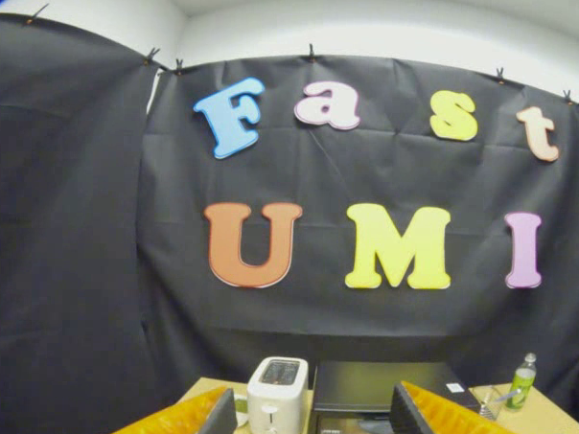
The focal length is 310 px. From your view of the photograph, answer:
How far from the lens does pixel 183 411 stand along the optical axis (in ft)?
0.333

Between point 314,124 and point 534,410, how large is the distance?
4.358 ft

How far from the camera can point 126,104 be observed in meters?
1.015

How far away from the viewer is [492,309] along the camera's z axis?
0.858 meters

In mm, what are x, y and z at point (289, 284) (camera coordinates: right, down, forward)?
(0, 248, 982)

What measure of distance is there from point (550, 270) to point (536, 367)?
1.500 ft

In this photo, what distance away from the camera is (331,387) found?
0.526 m

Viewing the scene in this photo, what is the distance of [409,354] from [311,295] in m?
0.410

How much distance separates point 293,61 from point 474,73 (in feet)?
2.608

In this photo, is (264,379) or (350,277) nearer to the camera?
(264,379)

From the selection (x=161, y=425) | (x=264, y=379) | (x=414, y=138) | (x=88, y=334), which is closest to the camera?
(x=161, y=425)

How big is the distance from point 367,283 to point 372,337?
8.25 inches

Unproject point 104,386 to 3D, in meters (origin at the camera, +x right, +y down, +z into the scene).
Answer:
(-0.679, 0.630, 0.776)

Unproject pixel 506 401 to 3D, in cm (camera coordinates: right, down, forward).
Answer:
(61.6, 56.9, 55.0)

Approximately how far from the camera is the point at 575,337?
764 millimetres

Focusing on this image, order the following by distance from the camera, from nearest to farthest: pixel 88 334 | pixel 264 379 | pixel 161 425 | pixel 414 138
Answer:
pixel 161 425 → pixel 264 379 → pixel 88 334 → pixel 414 138

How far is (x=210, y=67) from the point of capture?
1.192m

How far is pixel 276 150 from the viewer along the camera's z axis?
108.8 centimetres

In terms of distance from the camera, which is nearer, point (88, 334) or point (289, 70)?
point (88, 334)

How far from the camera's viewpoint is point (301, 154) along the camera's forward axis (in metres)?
1.074

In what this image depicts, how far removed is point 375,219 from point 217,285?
0.589 metres

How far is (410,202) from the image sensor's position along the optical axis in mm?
997
